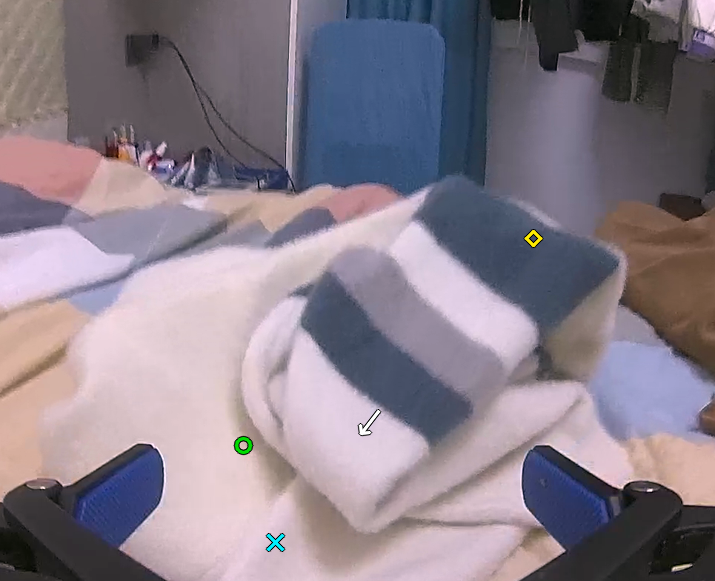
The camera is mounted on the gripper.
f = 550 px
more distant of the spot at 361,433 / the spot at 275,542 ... the spot at 361,433
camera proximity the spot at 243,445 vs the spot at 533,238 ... the spot at 243,445
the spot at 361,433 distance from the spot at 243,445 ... 7 cm
